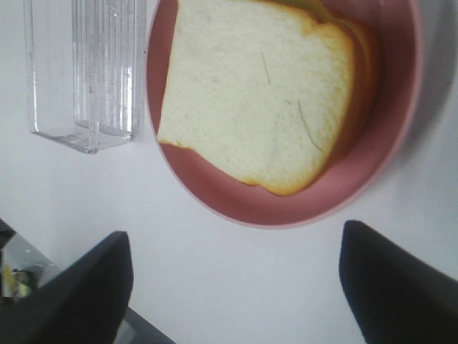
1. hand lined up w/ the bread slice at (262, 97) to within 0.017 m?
no
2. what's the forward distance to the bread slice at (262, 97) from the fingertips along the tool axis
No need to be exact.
0.09 m
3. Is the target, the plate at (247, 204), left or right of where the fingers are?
right
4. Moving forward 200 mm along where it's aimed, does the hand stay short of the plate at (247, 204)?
no
